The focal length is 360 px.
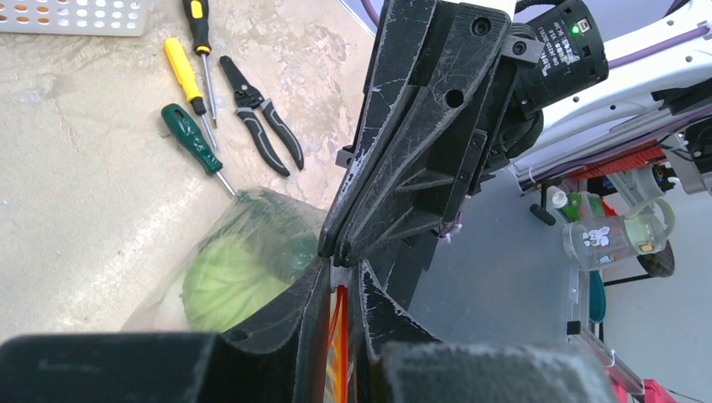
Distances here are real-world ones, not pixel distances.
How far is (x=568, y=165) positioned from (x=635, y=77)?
49.9 centimetres

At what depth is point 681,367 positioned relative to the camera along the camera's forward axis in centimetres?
148.3

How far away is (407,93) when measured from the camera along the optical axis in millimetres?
151

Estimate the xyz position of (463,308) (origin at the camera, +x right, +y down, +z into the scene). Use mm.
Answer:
(165, 169, 581)

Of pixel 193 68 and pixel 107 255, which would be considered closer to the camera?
pixel 107 255

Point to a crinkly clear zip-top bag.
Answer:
[252,222]

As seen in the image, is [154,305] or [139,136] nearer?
[154,305]

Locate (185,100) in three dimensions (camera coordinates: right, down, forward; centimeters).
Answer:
(-20.6, -12.1, 42.5)

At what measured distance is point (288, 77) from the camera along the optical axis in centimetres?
53.1

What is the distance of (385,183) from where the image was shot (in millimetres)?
136

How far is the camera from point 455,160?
17.4cm

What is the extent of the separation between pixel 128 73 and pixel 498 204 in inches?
25.80

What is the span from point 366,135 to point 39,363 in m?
0.12

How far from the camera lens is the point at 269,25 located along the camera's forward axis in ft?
1.78

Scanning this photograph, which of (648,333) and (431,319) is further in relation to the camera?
(648,333)

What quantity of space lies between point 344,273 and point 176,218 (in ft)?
1.02

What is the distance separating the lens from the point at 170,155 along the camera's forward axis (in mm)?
395

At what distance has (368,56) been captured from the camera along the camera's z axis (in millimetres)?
658
